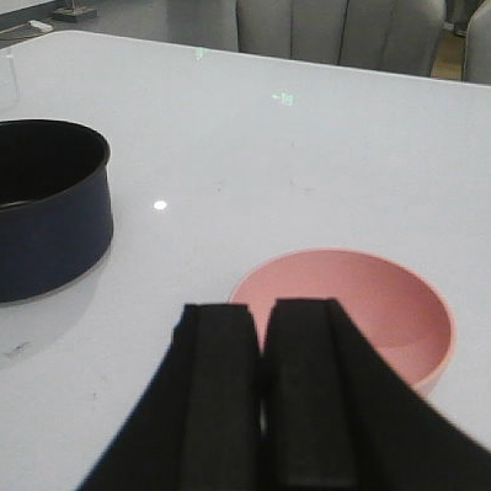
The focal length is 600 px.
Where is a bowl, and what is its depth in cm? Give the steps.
Location: (400, 313)
Opposite edges: (245, 276), (453, 341)
Size in pixels = √((453 - 245)² + (341 - 276)²) = 218 px
Actual size ≈ 13.2 cm
Distance = focal length × actual size / size in pixels = 600 × 13.2 / 218 = 36.3 cm
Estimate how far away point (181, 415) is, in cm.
8.0
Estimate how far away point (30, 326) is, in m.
0.443
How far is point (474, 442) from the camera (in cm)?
7.3
